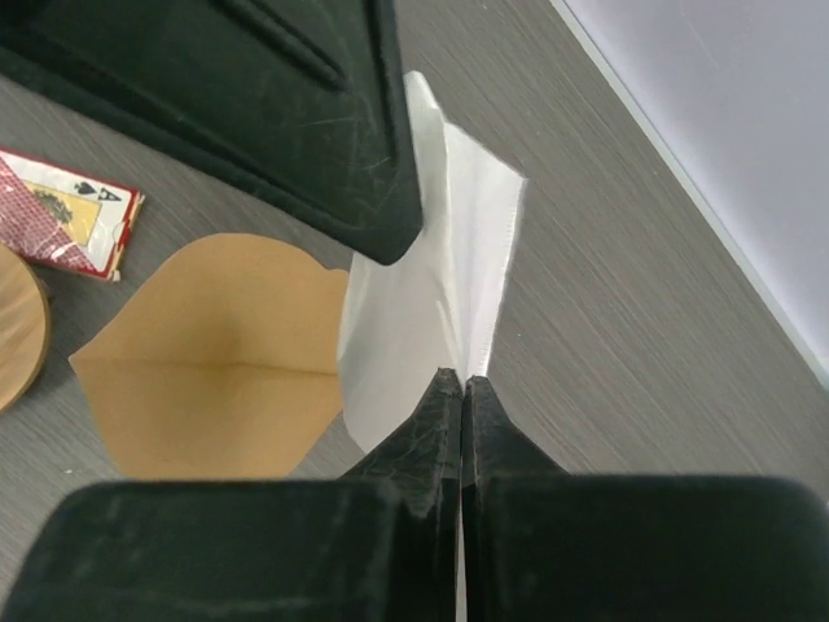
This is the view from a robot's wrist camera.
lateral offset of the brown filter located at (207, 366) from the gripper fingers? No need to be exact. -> 0.13 m to the left
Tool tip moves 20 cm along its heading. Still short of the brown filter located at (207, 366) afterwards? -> No
